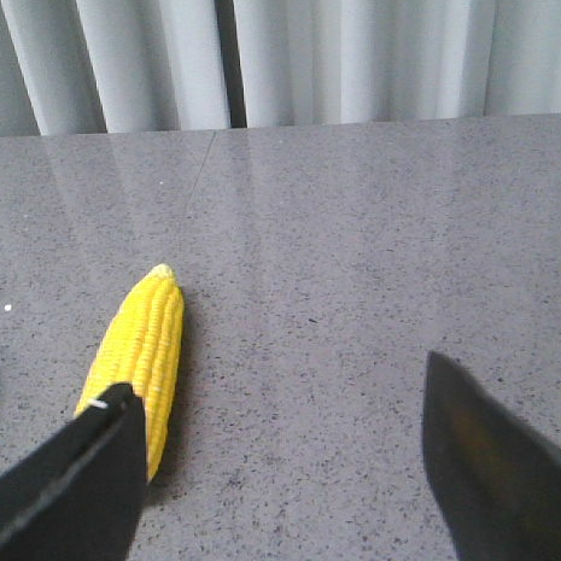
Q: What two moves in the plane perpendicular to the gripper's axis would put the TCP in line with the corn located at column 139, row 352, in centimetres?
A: It's 8.2 cm left and 9.7 cm down in the gripper's frame.
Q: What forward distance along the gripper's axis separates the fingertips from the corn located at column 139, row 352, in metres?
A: Roughly 0.197 m.
